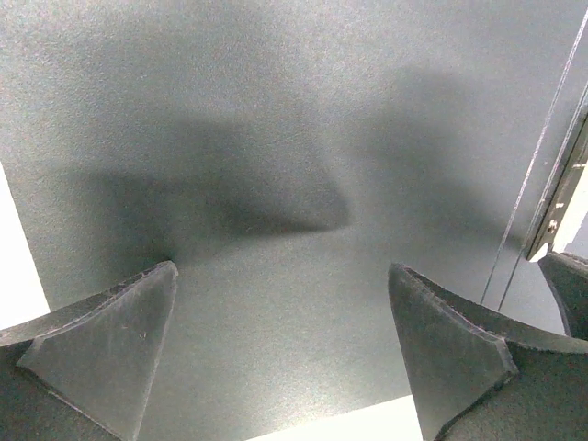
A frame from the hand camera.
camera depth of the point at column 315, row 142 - 148 millimeters
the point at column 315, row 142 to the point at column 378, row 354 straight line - 144 millimeters
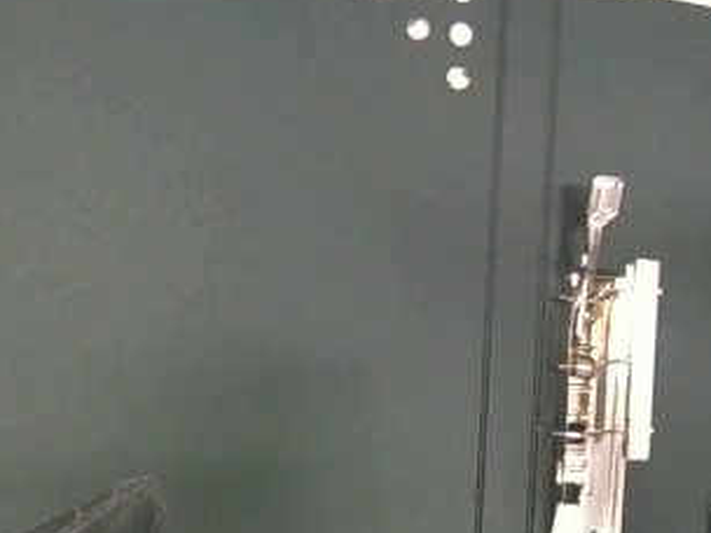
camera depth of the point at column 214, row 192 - 306 millimeters
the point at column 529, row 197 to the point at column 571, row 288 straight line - 35 millimeters
